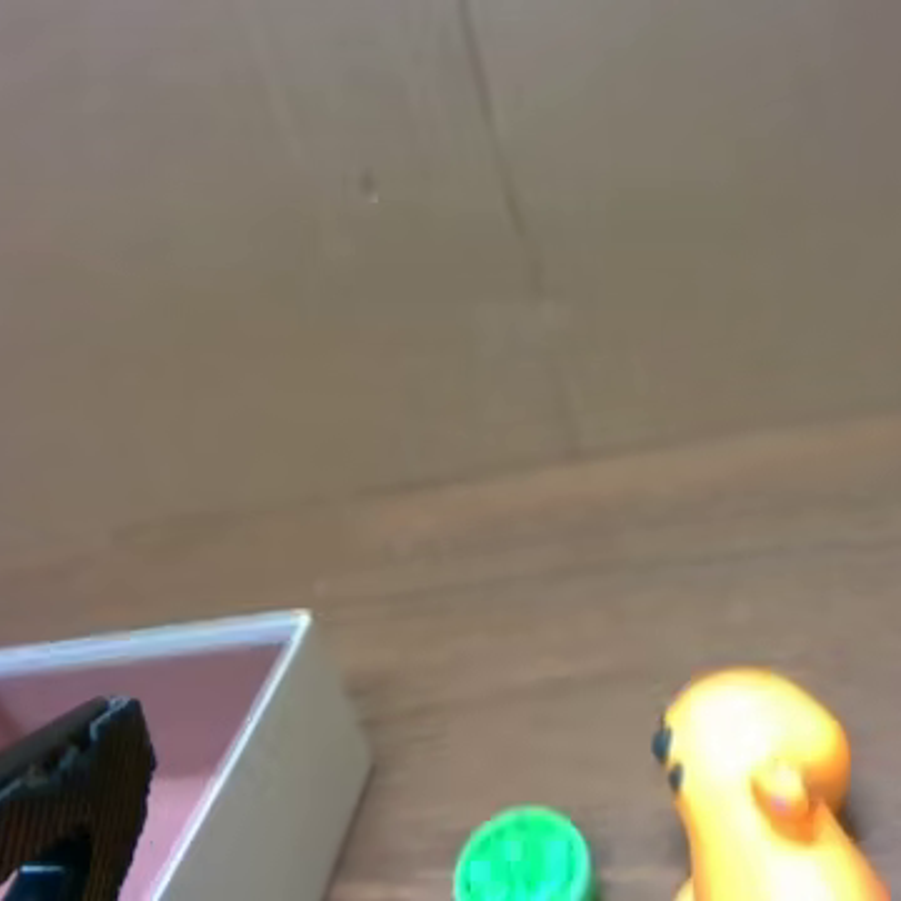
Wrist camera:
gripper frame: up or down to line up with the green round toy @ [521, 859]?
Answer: Down
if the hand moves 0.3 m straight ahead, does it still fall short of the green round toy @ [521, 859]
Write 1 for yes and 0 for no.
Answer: 0
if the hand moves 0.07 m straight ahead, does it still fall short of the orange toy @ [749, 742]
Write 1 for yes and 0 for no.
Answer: 1
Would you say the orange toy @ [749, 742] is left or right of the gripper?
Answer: Right!
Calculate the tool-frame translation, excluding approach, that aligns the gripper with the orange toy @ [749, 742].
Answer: 0.080 m right, then 0.144 m down
